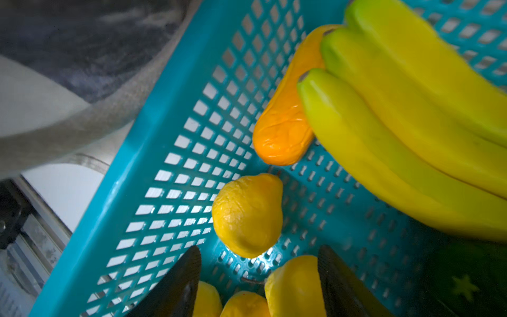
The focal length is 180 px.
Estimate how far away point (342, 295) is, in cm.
7.7
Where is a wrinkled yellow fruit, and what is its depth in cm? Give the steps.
Pixel: (247, 204)
Endpoints: (212, 215), (282, 216)
Size in pixels = √((282 - 212)² + (216 - 215)²) = 70 px
Physical size ≈ 5.3 cm
Distance = focal length × physical size / size in pixels = 180 × 5.3 / 70 = 13.6 cm
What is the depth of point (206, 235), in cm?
16.6
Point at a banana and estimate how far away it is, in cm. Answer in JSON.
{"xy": [469, 157], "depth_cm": 10.8}
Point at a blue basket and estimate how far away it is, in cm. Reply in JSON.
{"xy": [187, 149], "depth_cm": 10.9}
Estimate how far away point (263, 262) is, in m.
0.164
